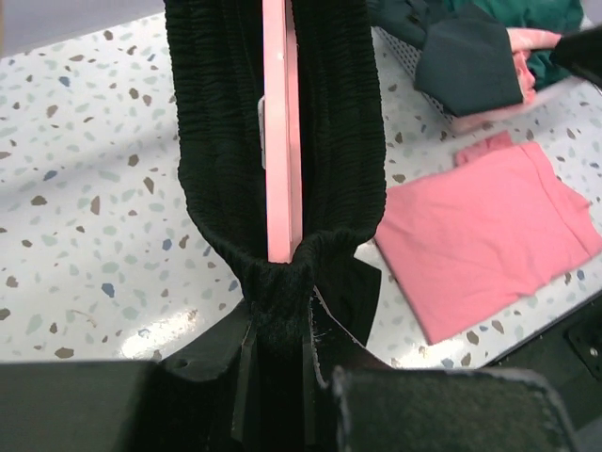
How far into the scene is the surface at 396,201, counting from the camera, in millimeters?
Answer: around 518mm
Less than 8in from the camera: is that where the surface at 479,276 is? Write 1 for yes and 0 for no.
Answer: 0
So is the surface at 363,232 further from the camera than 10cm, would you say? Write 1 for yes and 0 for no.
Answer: 1
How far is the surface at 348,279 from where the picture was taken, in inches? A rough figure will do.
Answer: around 19in
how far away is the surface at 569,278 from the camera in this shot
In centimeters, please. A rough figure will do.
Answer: around 52cm
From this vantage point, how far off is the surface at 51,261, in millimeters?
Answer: around 461mm
